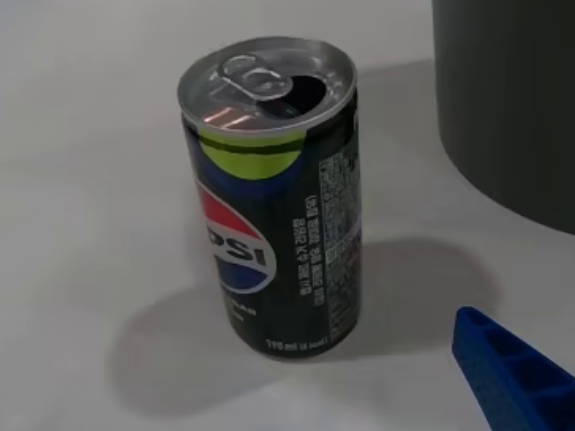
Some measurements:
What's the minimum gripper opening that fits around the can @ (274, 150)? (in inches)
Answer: I'd say 2.0 inches.
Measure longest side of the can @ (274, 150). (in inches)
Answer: About 4.5 inches.
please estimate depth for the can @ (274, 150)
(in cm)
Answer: About 16.9 centimetres from the camera.
